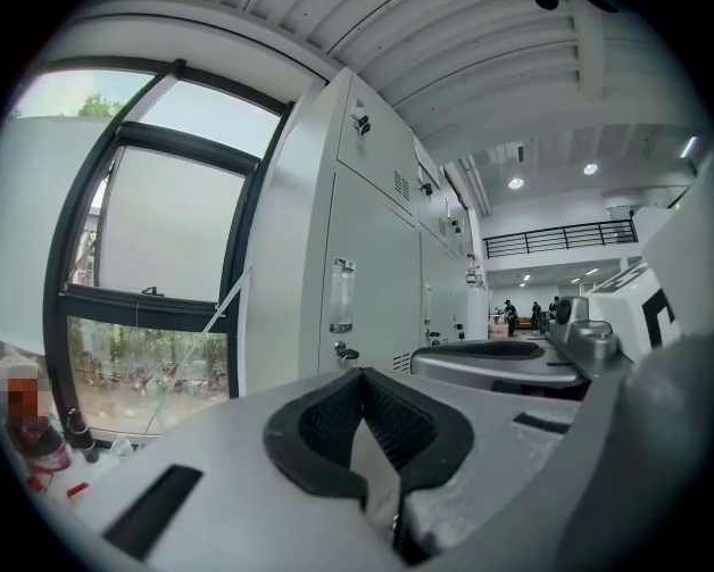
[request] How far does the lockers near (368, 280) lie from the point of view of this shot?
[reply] About 29.1cm
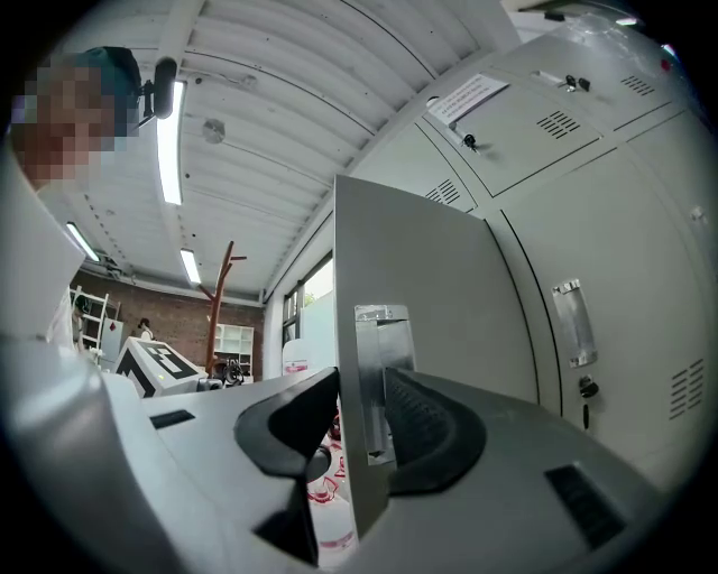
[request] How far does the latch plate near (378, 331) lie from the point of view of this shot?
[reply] About 11.2cm
